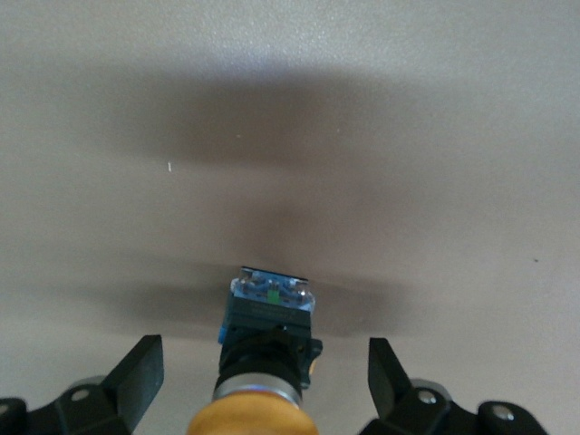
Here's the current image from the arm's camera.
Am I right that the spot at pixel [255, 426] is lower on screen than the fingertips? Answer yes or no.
yes

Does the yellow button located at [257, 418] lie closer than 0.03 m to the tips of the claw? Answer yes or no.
no

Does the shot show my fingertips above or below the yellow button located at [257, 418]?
above

